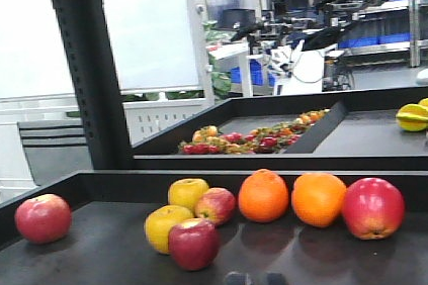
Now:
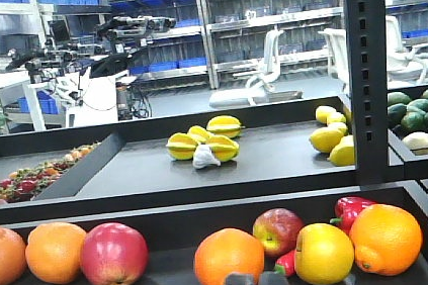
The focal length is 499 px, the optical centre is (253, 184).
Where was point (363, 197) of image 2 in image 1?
out of view
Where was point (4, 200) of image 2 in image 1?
[252, 152]
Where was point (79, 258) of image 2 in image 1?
[340, 206]
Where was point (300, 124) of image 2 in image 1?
out of view
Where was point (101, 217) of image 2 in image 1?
[356, 173]
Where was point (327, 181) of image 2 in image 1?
out of view
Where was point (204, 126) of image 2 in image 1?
out of view
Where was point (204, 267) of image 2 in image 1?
out of view
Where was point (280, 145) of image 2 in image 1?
out of view
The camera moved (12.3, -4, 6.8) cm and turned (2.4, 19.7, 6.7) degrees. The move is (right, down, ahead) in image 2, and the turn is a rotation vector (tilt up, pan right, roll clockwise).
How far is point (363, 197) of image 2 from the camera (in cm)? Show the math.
Same point in image 1: out of view, so can't triangulate
Depth by eye ≈ 80.3 cm
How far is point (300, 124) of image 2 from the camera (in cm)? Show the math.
Same point in image 1: out of view, so can't triangulate
Depth by eye ≈ 155.8 cm
